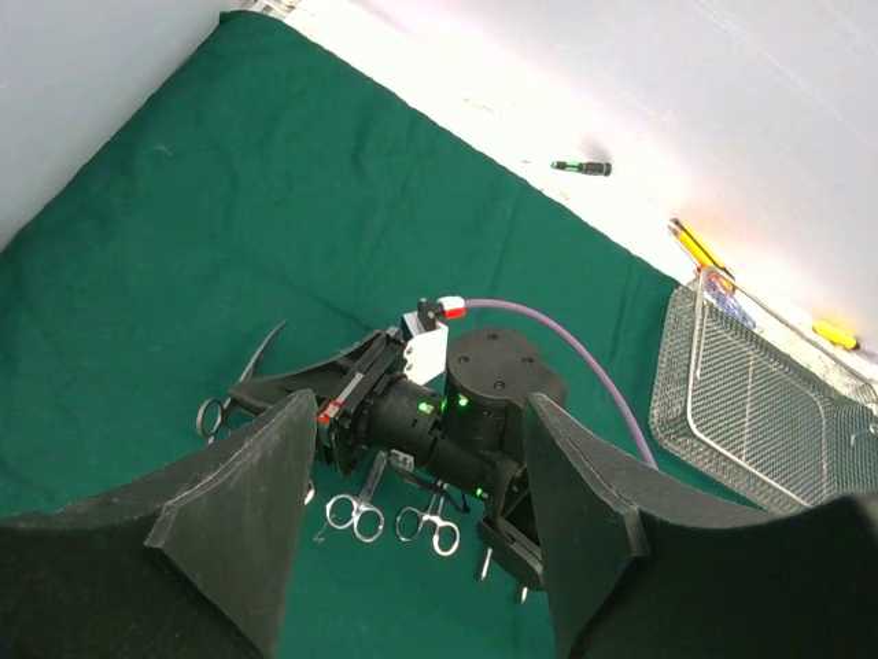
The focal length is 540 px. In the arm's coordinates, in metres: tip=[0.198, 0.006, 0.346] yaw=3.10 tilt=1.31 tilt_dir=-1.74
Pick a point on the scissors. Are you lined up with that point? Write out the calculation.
Scissors: pixel (217, 424)
Where the gripper would land if lowered vertically: (255, 511)
Offset right in the picture ≈ -0.039 m
Offset up in the picture ≈ 0.064 m
Picture right, in the arm's axes = (cos(yaw), sin(yaw)) = (cos(3.10), sin(3.10)) = (-0.999, 0.042)
Picture up, in the arm's axes = (-sin(yaw), cos(yaw)) = (-0.042, -0.999)
Move = offset right · picture right + offset up · picture up = -0.039 · (-0.999, 0.042) + 0.064 · (-0.042, -0.999) = (0.036, -0.066) m
Target = tip + move = (0.198, 0.006) + (0.036, -0.066) = (0.234, -0.060) m
Distance to move = √(0.036² + (-0.066)²) = 0.075 m
Lined up (within 0.02 m)? 0.075 ≥ 0.02, so no
